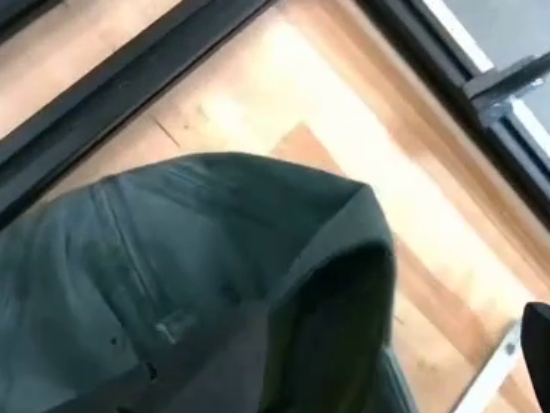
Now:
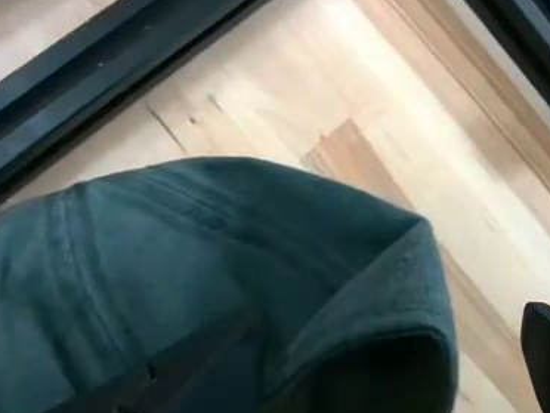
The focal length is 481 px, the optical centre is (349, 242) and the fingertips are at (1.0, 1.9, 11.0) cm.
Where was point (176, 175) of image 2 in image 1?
[183, 167]
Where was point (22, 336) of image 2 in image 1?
[84, 291]
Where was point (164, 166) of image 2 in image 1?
[173, 161]
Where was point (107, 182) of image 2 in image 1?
[132, 175]
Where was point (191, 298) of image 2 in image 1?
[202, 255]
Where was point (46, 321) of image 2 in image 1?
[97, 280]
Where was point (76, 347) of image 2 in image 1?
[119, 297]
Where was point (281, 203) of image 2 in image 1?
[261, 184]
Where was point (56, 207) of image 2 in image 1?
[99, 194]
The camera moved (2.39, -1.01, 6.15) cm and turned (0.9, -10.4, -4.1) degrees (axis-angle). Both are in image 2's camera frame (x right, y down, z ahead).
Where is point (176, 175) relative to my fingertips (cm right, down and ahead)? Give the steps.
Match in image 1: (183, 167)
Lens distortion: small
With the camera's turn undone = (183, 167) rotated by (-0.9, 10.4, 4.1) degrees = (281, 170)
Parallax in x = 281 − 176 = 105 px
Pixels from centre = 281 − 349 = -68 px
Depth = (focal length × move right − pixels from centre × move ahead) / parallax = (481 × 2.39 − (-68) × 6.15) / 105 = (1149.59 − (-418.2)) / 105 = 1567.79 / 105 = 14.9 cm
Right of the camera = (x − centre x) × depth / focal length = (176 − 349) × 14.9 / 481 = -5.4 cm
Down from the camera = (y − centre y) × depth / focal length = (175 − 242) × 14.9 / 481 = -2.1 cm
Offset = (right, down, depth) − fingertips = (-5.4, -2.1, 14.9) − (1.0, 1.9, 11.0) = (-6.4, -4.0, 3.9) cm
Between the fingers? no
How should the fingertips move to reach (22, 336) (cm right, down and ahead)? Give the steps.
Match in image 1: (84, 291)
Lens distortion: small
With the camera's turn undone = (84, 291) rotated by (-0.9, 10.4, 4.1) degrees = (185, 280)
Parallax in x = 185 − 22 = 163 px
Pixels from centre = 185 − 349 = -164 px
Depth = (focal length × move right − pixels from centre × move ahead) / parallax = (481 × 2.39 − (-164) × 6.15) / 163 = (1149.59 − (-1008.6)) / 163 = 2158.19 / 163 = 13.2 cm
Right of the camera ≈ -9.1 cm
Down from the camera ≈ 2.7 cm
Offset = (right, down, depth) − fingertips = (-9.1, 2.7, 13.2) − (1.0, 1.9, 11.0) = (-10.1, 0.8, 2.2) cm
Between the fingers? no
